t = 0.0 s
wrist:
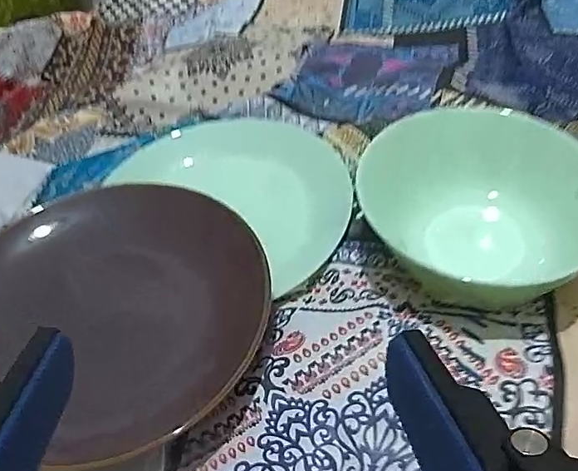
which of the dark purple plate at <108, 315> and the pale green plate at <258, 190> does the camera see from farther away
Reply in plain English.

Farther: the pale green plate

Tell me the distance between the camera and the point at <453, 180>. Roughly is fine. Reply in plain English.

It's 0.31 metres away.

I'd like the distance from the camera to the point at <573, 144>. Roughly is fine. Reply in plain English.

The camera is 0.27 metres from the point at <573, 144>.

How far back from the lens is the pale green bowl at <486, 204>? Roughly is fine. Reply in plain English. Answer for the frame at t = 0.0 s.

Roughly 0.30 metres.

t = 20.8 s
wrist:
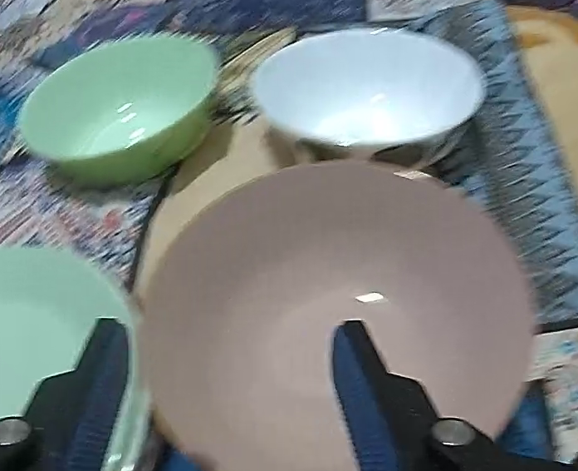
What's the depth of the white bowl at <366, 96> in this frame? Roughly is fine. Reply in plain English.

The camera is 0.36 metres from the white bowl at <366, 96>.

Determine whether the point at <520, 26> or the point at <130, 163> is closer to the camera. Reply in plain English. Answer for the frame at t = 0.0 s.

The point at <130, 163> is closest.

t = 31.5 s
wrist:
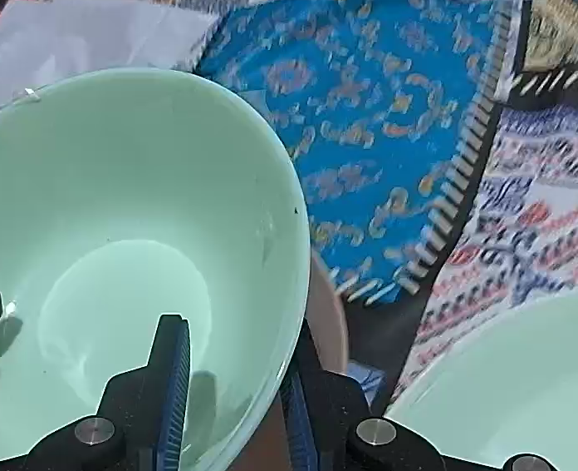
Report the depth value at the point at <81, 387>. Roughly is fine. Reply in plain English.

Maybe 0.15 metres.

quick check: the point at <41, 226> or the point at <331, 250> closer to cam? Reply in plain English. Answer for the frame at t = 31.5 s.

Closer: the point at <41, 226>

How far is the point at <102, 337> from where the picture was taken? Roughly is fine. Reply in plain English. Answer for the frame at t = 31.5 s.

Looks like 0.15 metres.

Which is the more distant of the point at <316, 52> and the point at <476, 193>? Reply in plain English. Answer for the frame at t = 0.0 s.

The point at <316, 52>, it's more distant.

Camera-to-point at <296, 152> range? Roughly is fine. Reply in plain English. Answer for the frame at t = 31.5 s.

It's roughly 0.29 metres from the lens.

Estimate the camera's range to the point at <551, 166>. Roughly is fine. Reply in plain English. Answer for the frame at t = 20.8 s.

Somewhere near 0.29 metres.

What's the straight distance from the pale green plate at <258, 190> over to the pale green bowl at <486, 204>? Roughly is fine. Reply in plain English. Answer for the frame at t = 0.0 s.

That's roughly 0.16 metres.

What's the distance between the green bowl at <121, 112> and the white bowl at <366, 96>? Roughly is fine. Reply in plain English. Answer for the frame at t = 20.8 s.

It's about 0.19 metres.

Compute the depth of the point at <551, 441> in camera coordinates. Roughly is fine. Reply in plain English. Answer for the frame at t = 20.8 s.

Close to 0.18 metres.

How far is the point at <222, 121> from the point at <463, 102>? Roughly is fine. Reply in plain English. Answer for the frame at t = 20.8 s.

My estimate is 0.17 metres.

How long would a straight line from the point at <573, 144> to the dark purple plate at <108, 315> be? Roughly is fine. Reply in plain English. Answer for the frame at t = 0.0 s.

~0.29 metres

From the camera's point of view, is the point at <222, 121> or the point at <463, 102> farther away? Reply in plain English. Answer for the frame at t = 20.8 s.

The point at <222, 121> is deeper.

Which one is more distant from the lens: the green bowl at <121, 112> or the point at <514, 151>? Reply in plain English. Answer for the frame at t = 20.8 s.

The green bowl at <121, 112>, it's more distant.

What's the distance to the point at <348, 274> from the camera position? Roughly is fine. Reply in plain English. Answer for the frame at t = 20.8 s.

About 0.25 metres from the camera.

